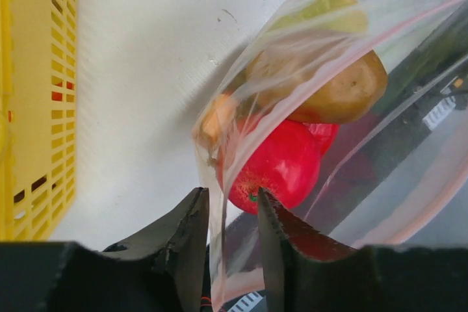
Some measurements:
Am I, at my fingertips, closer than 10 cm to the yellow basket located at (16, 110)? no
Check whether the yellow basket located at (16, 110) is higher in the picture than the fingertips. yes
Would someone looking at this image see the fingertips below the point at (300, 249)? no
